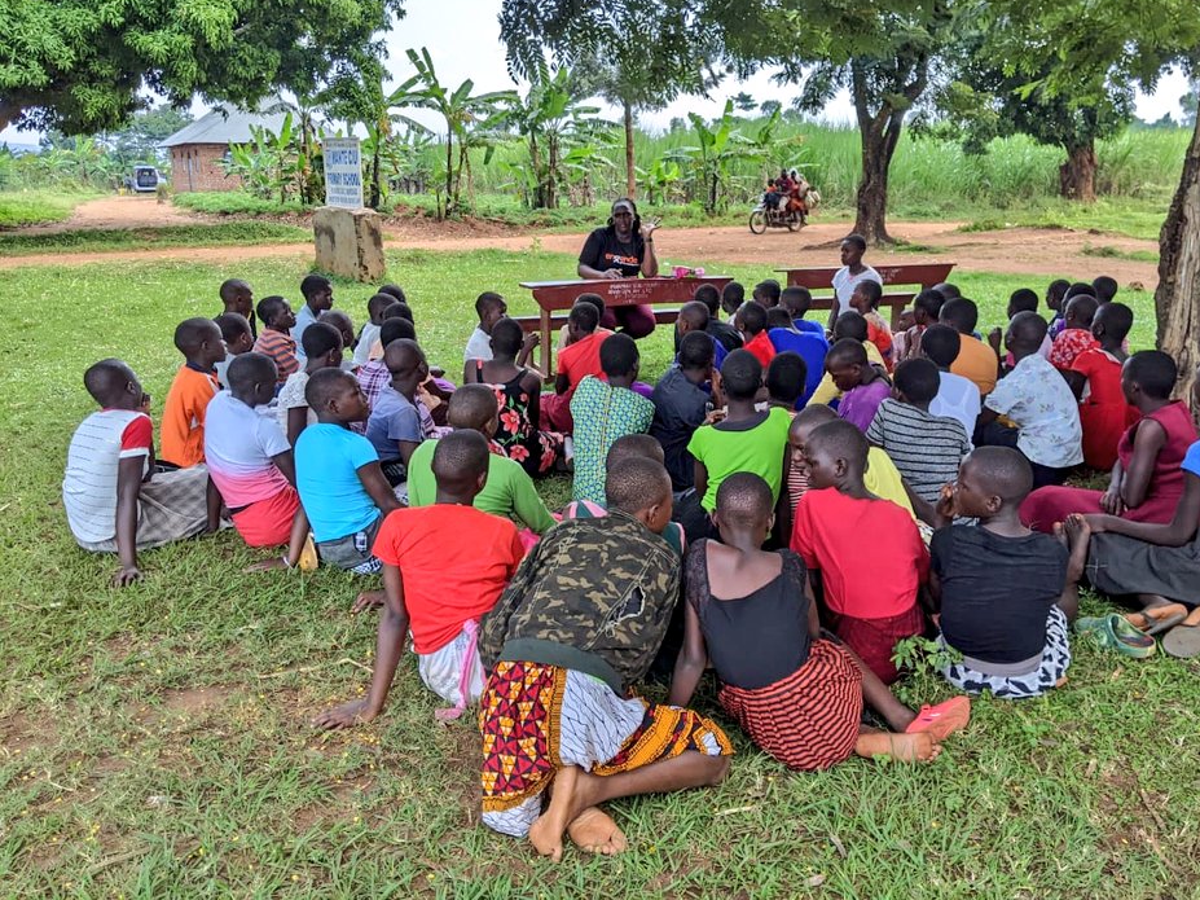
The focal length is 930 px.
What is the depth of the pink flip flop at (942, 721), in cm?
295.3
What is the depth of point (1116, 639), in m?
3.490
